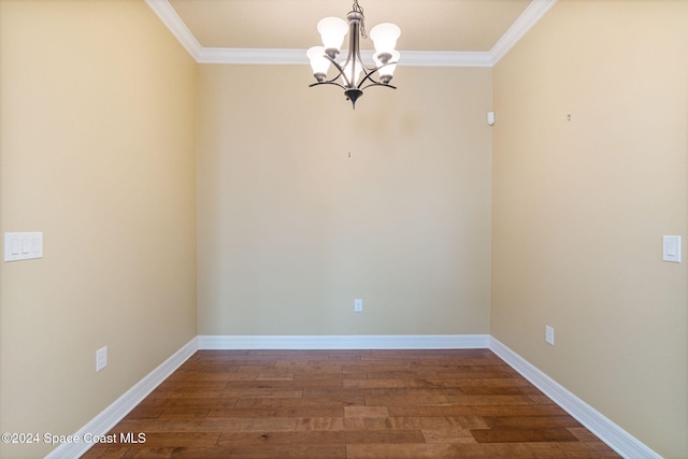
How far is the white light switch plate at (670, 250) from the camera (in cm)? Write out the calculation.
Opposite edges: (671, 235), (671, 262)
Real span ≈ 12.7 cm
Span in pixels = 262 − 235 = 27 px
Focal length ≈ 300 px
Depth = focal length × real span ÷ span in pixels = 300 × 12.7 ÷ 27 = 141.1 cm
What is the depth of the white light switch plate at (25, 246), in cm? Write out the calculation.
Opposite edges: (3, 246), (42, 246)
Real span ≈ 17.2 cm
Span in pixels = 42 − 3 = 39 px
Depth = focal length × real span ÷ span in pixels = 300 × 17.2 ÷ 39 = 132.3 cm
